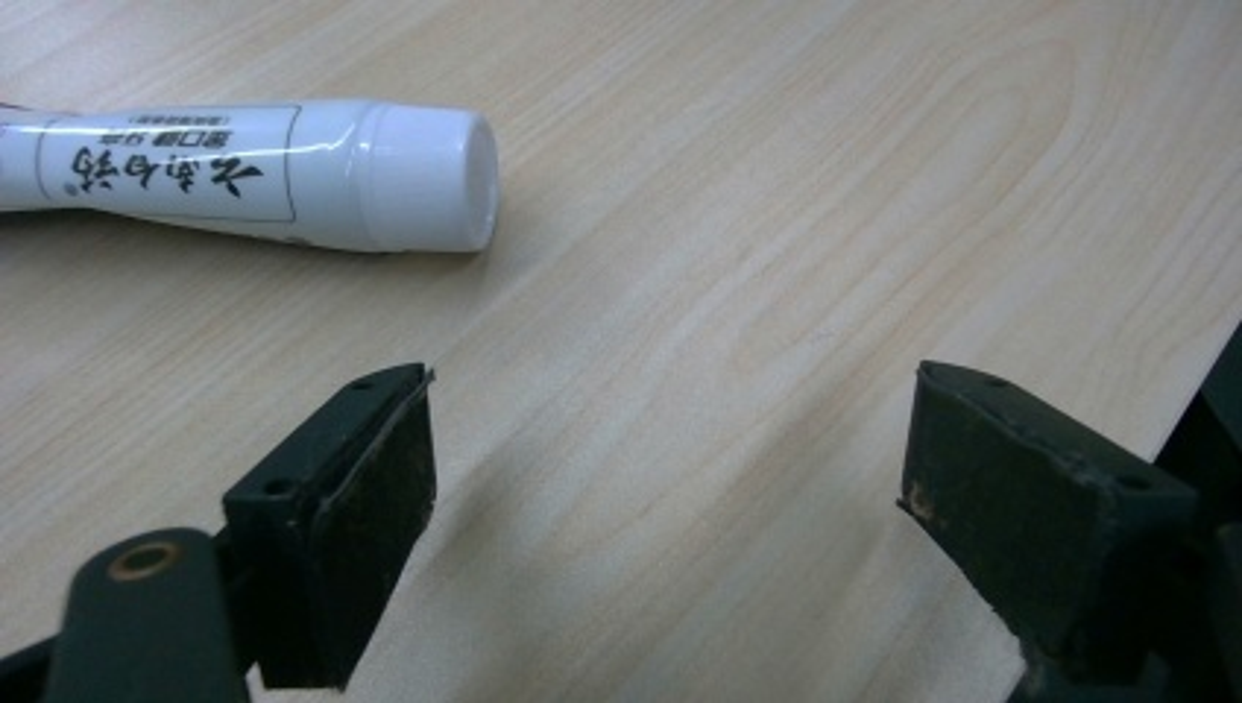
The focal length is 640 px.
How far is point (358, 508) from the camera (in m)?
0.071
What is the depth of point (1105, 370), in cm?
12.0
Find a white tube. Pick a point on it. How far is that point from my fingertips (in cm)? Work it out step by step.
Where the fingertips would meet: pixel (678, 387), depth ≈ 11.2 cm
White tube: pixel (338, 174), depth ≈ 11.3 cm
Ahead = object depth − fingertip depth = 11.3 − 11.2 = 0.1 cm
Right of the fingertips ≈ -6.1 cm
Down from the fingertips ≈ -3.8 cm
Distance = √(ahead² + right² + down²) = √(0.1² + (-6.1)² + (-3.8)²) = 7.2 cm
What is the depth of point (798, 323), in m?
0.125
